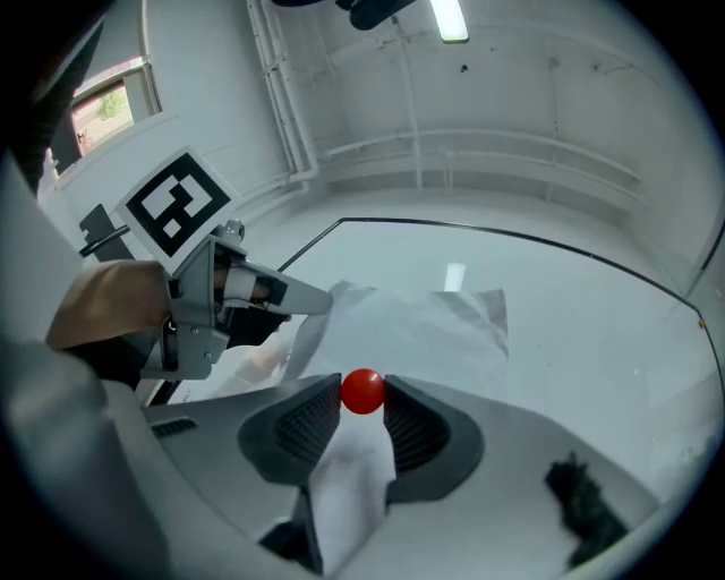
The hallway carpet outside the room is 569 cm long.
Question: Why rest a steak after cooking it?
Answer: Resting helps the meat keep more of its juices when it is cut.

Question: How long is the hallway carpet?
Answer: 569 cm

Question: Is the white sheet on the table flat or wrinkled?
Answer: The white sheet is wrinkled.

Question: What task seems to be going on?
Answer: Handling a white sheet with grippers

Question: What's the camera's distance to the spot @ (364, 390), in centimetres? Round it.
Answer: 9cm.

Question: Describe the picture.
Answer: A fisheye wrist view shows a gripper with a red ball between its dark fingertips, a second gripper with a black-and-white marker on the left, and a wrinkled white sheet on a white table.

Question: Camera distance of the paper @ (425, 329), in centimetres? Round it.
Answer: 18cm.

